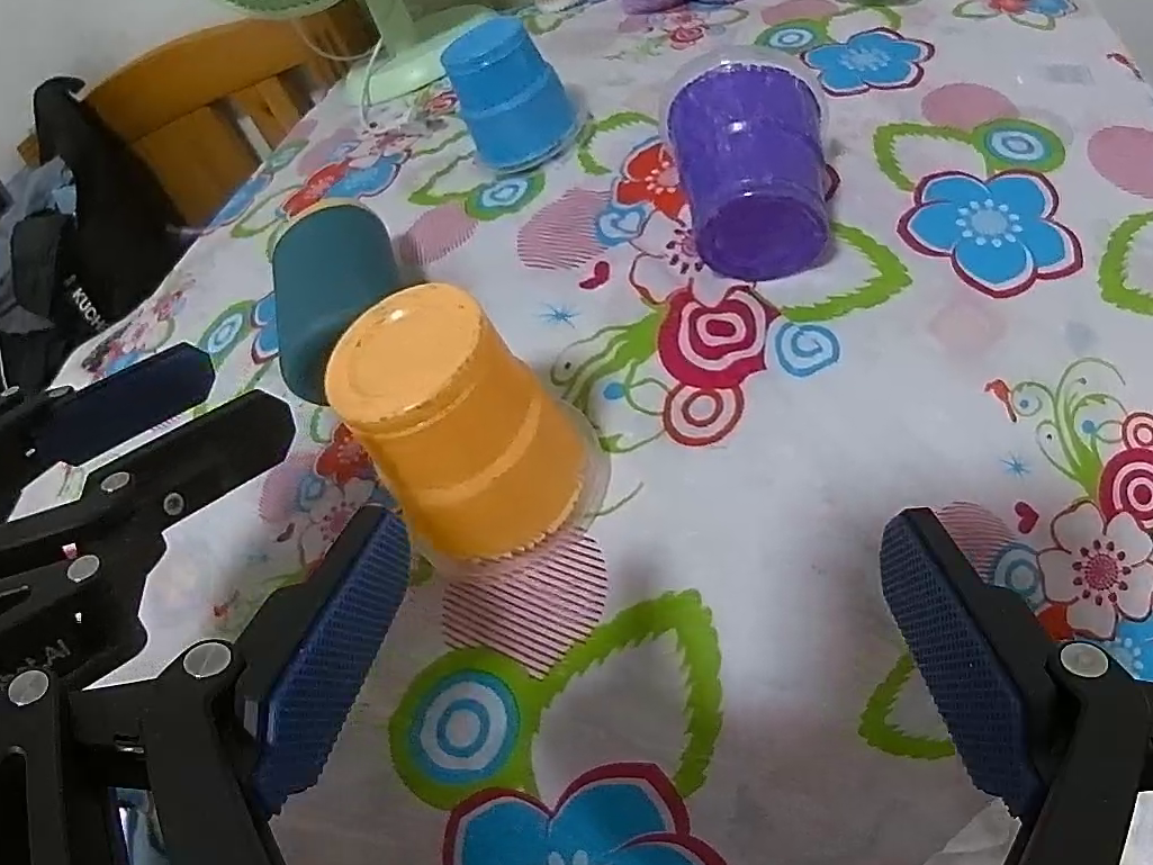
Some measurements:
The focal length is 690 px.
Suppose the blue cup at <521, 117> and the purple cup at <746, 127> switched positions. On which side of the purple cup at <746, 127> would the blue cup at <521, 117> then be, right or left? Right
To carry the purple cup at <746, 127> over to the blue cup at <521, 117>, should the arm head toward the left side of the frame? Yes
